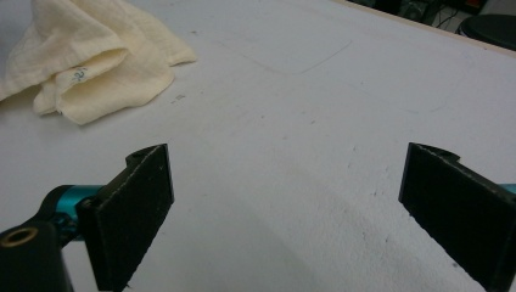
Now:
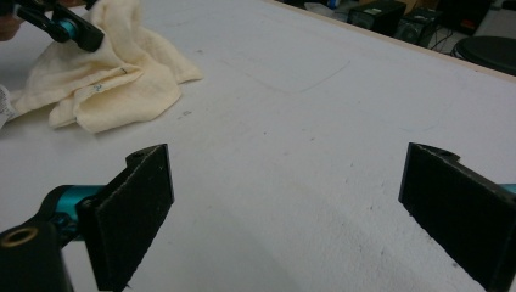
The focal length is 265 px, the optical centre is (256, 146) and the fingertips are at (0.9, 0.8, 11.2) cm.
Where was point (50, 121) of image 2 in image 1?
[35, 107]
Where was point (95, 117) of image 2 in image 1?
[82, 107]
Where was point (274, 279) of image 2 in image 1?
[273, 269]
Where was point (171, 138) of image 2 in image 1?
[164, 123]
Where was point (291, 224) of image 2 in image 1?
[291, 212]
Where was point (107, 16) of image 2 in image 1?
out of view
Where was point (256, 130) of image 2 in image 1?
[253, 114]
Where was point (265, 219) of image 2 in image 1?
[264, 207]
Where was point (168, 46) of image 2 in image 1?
[159, 27]
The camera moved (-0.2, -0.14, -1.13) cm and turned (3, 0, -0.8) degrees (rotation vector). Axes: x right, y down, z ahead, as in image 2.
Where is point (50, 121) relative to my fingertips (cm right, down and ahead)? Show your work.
Match in image 1: (35, 107)
Lens distortion: small
Corrected for the turn = (35, 107) rotated by (-3, 0, 0.8) degrees = (37, 118)
Disparity in x = 37 - 50 = -13 px
Pixels from centre = 37 - 256 = -219 px
Depth = (focal length × move right - pixels from centre × move ahead) / disparity = (265 × (-0.2) - (-219) × (-1.13)) / (-13) = (-53 - 247.47) / (-13) = -300.47 / (-13) = 23.1 cm
Right of the camera ≈ -18.2 cm
Down from the camera ≈ -2.3 cm
From the fingertips = (right, down, depth) - fingertips = (-18.2, -2.3, 23.1) - (0.9, 0.8, 11.2) = (-19.1, -3.1, 11.9) cm
Is that point where the fingertips would close? no
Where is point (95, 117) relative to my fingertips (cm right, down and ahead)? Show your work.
Match in image 1: (82, 107)
Lens distortion: small
Corrected for the turn = (82, 107) rotated by (-3, 0, 0.8) degrees = (84, 119)
Disparity in x = 84 - 95 = -11 px
Pixels from centre = 84 - 256 = -172 px
Depth = (focal length × move right - pixels from centre × move ahead) / disparity = (265 × (-0.2) - (-172) × (-1.13)) / (-11) = (-53 - 194.36) / (-11) = -247.36 / (-11) = 22.5 cm
Right of the camera = (x - centre x) × depth / focal length = (95 - 256) × 22.5 / 265 = -13.7 cm
Down from the camera = (y - centre y) × depth / focal length = (117 - 146) × 22.5 / 265 = -2.5 cm
From the fingertips = (right, down, depth) - fingertips = (-13.7, -2.5, 22.5) - (0.9, 0.8, 11.2) = (-14.6, -3.3, 11.3) cm
Is that point where the fingertips would close? no
